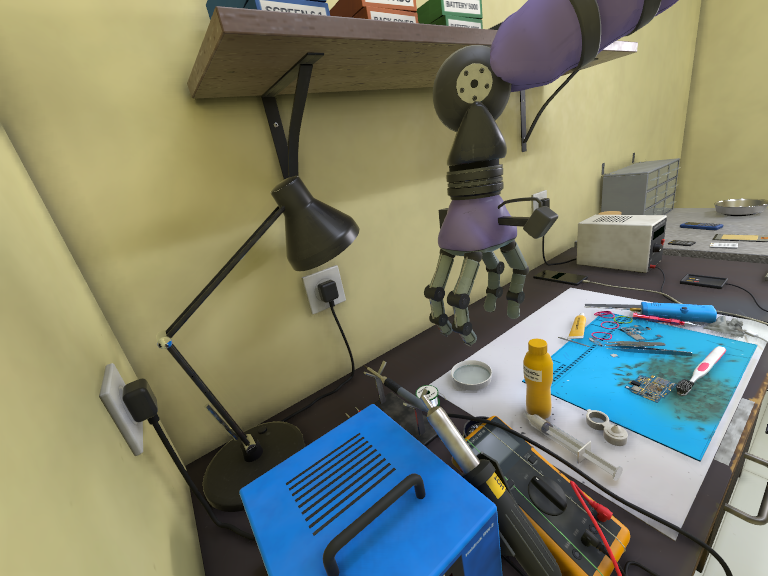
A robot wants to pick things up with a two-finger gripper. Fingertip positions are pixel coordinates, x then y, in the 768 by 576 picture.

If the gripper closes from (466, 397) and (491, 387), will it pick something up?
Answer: No

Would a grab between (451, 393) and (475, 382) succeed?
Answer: Yes

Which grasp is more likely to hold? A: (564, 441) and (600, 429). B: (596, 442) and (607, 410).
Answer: B

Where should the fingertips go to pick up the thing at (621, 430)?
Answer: [[581, 413], [631, 444]]

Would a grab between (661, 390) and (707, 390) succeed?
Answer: Yes

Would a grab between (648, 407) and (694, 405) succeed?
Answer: No

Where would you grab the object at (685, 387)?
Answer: [[669, 385], [698, 397]]

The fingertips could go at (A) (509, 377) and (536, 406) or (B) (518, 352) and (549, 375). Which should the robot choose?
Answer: B

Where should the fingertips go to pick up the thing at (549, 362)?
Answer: [[519, 350], [555, 374]]

